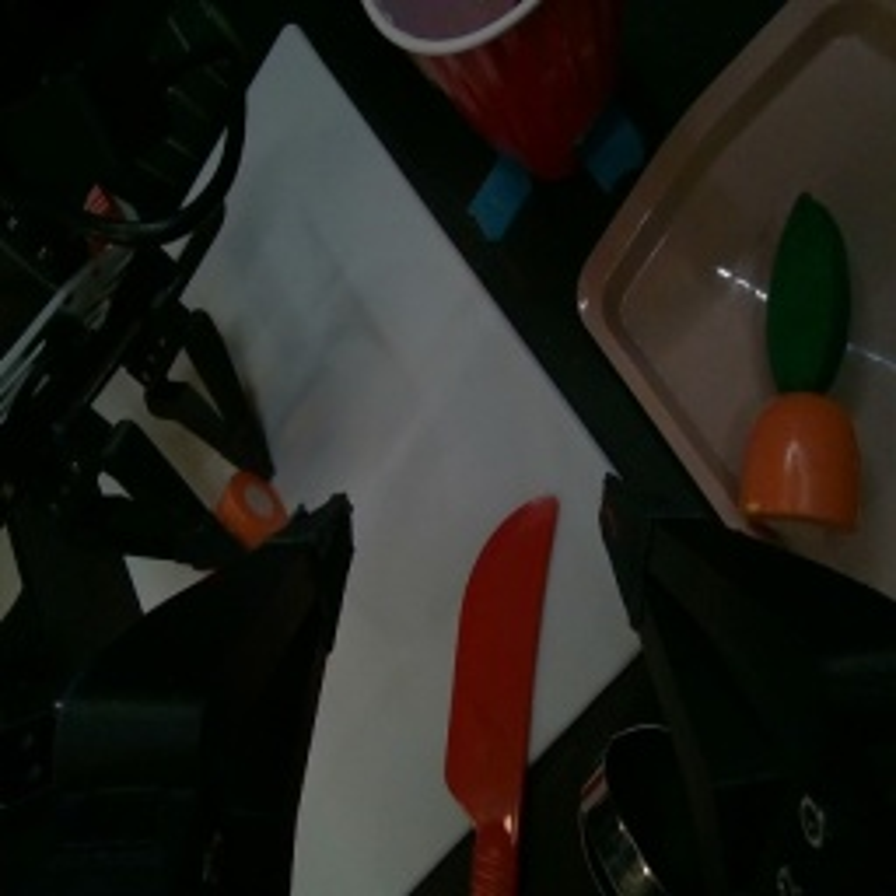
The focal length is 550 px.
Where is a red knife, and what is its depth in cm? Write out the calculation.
Location: (498, 684)
Edge pixels: (454, 690), (531, 698)
Size in pixels = √((531 − 454)² + (698 − 690)²) = 77 px
Real size ≈ 4.1 cm
Depth = focal length × real size ÷ size in pixels = 550 × 4.1 ÷ 77 = 29.3 cm
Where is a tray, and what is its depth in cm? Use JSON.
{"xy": [698, 250], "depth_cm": 26.8}
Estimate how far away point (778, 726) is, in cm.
8.1
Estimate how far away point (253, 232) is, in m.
0.413
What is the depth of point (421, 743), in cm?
30.5
